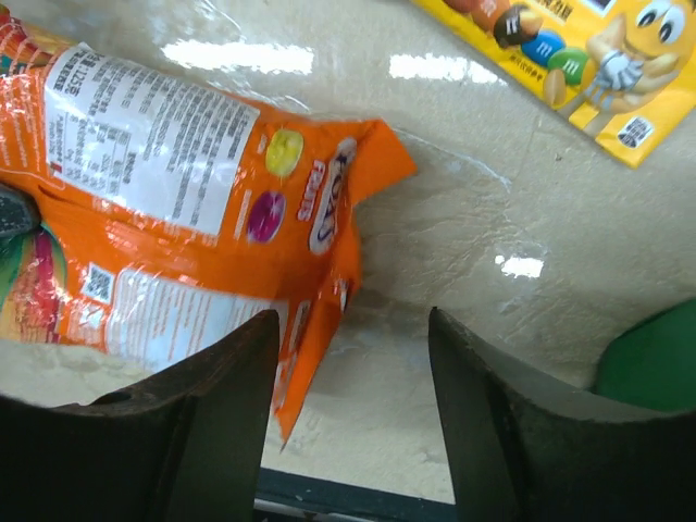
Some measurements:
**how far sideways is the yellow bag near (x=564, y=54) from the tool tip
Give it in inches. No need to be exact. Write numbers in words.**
three inches to the right

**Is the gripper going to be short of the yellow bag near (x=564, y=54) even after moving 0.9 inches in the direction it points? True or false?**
true

